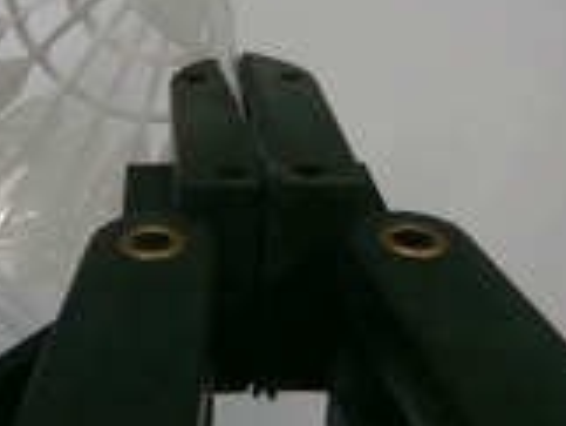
<question>In this picture, how far from the camera is the spot at pixel (507, 336)?</question>
<answer>roughly 6.8 centimeters</answer>
<question>What's the length of the vector from the spot at pixel (212, 72) to the spot at pixel (300, 374)?</question>
<answer>roughly 4.9 centimeters</answer>
<question>What is the true 3D distance from the spot at pixel (65, 374) to the spot at pixel (441, 51)?</question>
<answer>roughly 25.6 centimeters</answer>
<question>For this image, determine the depth of the spot at pixel (441, 51).</question>
<answer>roughly 29.2 centimeters</answer>
